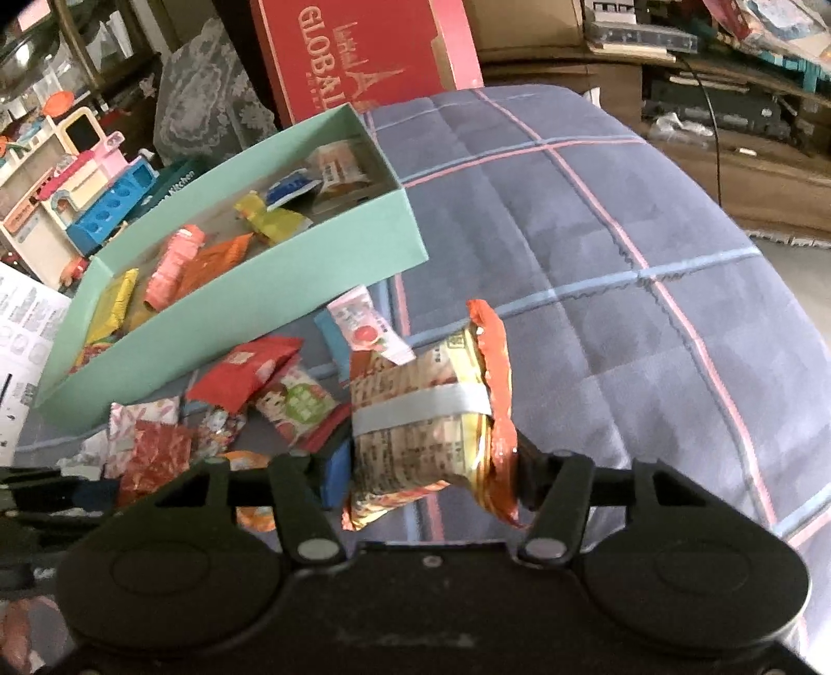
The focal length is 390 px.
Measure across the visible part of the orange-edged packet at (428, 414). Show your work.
Actual span ≈ 5.2 cm
Endpoints: (352, 416), (510, 412)
Span in pixels = sqrt((510 - 352)^2 + (416 - 412)^2) = 158 px
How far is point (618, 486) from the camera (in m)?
0.078
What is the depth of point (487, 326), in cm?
12.7
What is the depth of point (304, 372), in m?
0.216
